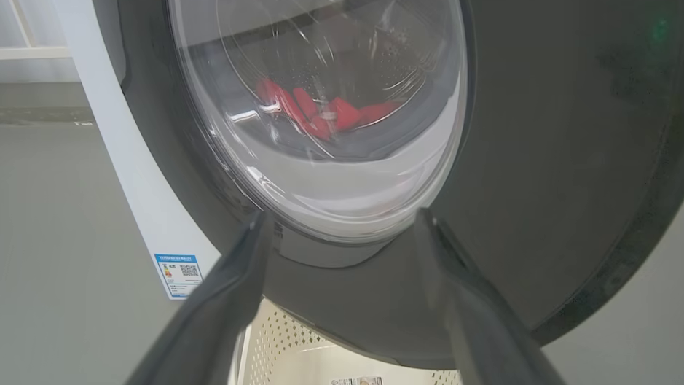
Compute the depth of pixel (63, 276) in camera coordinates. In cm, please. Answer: 73.5
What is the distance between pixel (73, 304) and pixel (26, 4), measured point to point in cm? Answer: 116.5
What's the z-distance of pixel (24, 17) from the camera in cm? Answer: 120.8
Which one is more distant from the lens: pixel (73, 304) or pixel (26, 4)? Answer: pixel (26, 4)
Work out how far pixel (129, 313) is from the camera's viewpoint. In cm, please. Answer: 66.2
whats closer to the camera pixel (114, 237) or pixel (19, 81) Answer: pixel (114, 237)
